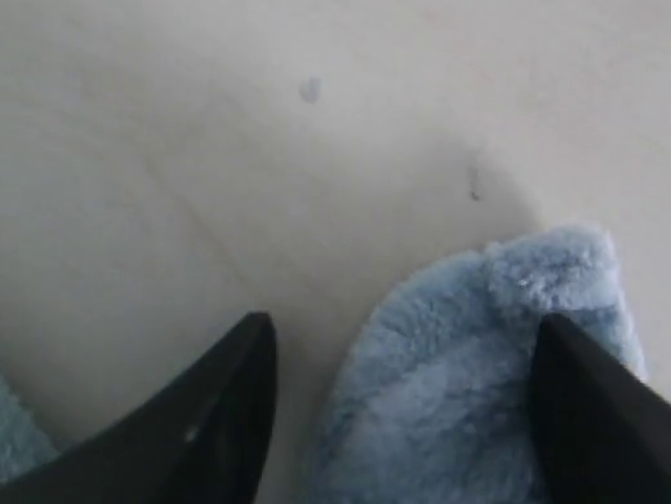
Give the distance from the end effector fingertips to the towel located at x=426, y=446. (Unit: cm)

roughly 1.6 cm

